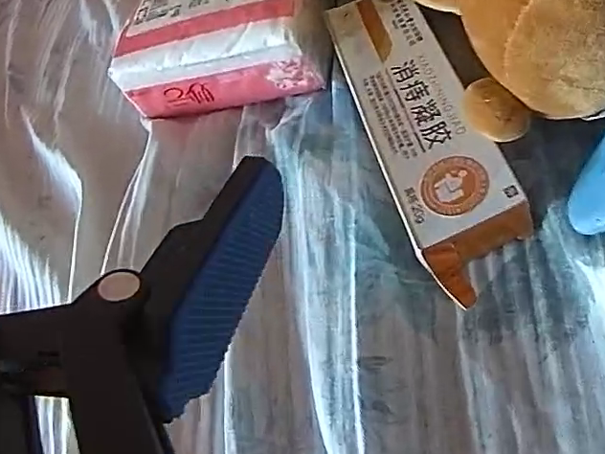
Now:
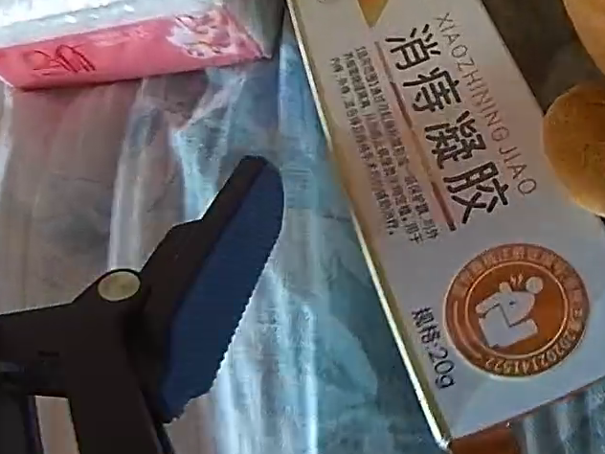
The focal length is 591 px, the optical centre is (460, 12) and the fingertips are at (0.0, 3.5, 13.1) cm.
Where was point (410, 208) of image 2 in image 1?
[403, 144]
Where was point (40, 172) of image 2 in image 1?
[180, 161]
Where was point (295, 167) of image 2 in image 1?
[344, 142]
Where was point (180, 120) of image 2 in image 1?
[272, 125]
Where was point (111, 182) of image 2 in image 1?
[229, 161]
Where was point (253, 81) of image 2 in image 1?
[315, 102]
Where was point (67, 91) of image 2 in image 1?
[189, 117]
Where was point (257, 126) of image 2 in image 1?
[320, 124]
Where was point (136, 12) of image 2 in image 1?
[250, 60]
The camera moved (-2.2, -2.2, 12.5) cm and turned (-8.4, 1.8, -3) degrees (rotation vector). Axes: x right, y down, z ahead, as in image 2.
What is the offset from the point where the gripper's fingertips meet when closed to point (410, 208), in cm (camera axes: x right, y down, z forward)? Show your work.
In image 1: (403, 144)
Lens distortion: small
Corrected for the turn = (403, 144) rotated by (8.4, -1.8, 3) degrees = (381, 52)
Parallax in y = 52 - 208 = -156 px
Pixels from centre = 52 - 12 = 40 px
Depth = (focal length * move down - pixels from centre * move ahead) / parallax = (591 * (-2.2) - 40 * 12.5) / (-156) = (-1300.2 - 500) / (-156) = -1800.2 / (-156) = 11.5 cm
Right of the camera ~ -1.0 cm
Down from the camera ~ 4.0 cm
Offset = (right, down, depth) - fingertips = (-1.0, 4.0, 11.5) - (0.0, 3.5, 13.1) = (-1.0, 0.5, -1.6) cm
Between the fingers? yes
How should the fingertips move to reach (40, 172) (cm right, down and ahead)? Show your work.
In image 1: (180, 161)
Lens distortion: too large to triangulate
Depth by eye ~ 15.1 cm
Right of the camera ~ -13.7 cm
Down from the camera ~ 5.2 cm
Offset = (right, down, depth) - fingertips = (-13.7, 5.2, 15.1) - (0.0, 3.5, 13.1) = (-13.7, 1.7, 2.0) cm
Between the fingers? no
